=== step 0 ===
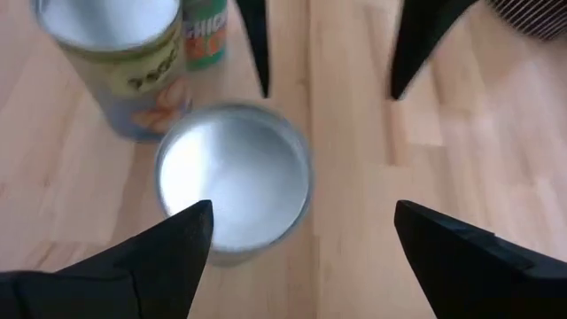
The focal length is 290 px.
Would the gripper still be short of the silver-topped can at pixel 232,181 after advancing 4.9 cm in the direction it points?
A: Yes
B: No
B
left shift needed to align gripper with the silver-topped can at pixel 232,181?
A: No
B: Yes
B
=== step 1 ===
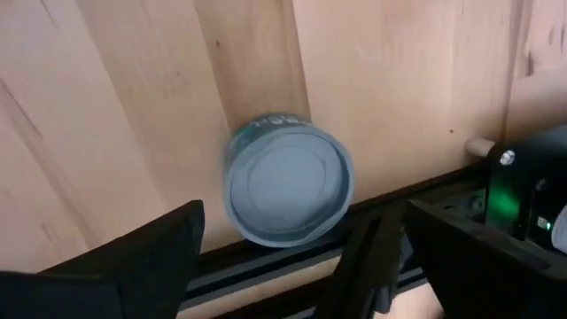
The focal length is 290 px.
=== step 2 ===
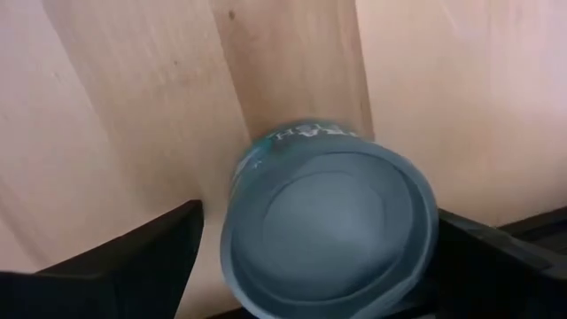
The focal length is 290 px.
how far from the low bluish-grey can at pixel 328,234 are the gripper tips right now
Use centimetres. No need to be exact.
3 cm.
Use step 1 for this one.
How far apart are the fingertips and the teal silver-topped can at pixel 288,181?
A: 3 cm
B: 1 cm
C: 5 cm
A
